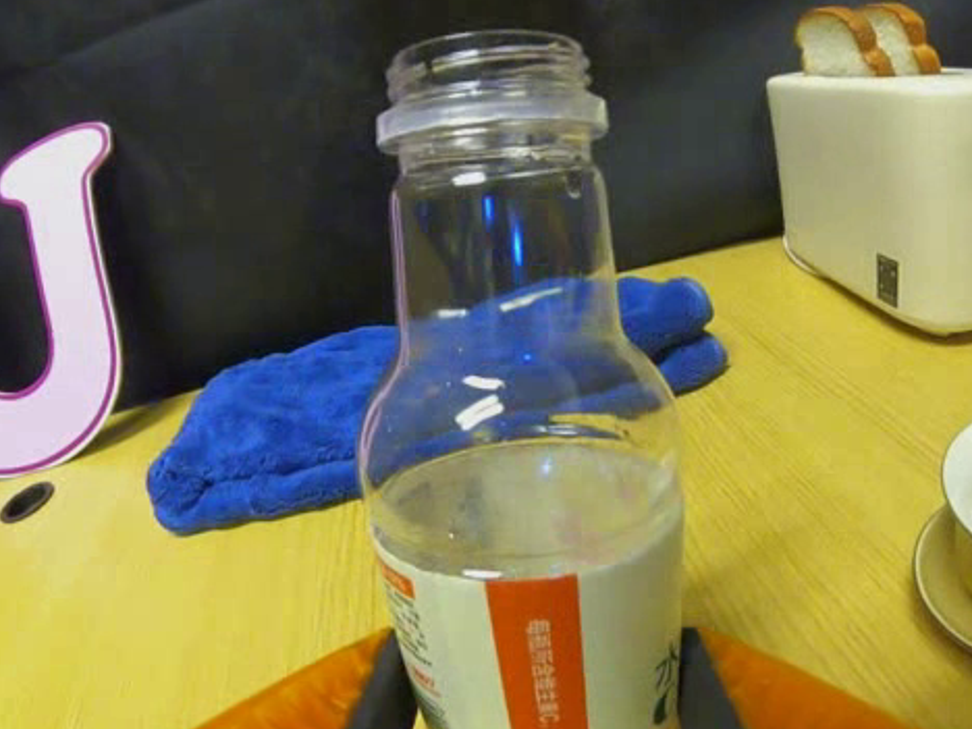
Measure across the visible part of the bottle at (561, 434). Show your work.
Real span ~ 5.2 cm
Endpoints: (359, 449), (676, 426)
Span in pixels = sqrt((676 - 359)**2 + (449 - 426)**2) = 318 px
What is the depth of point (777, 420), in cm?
30.5
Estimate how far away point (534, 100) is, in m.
0.094
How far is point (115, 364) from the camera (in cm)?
42.8
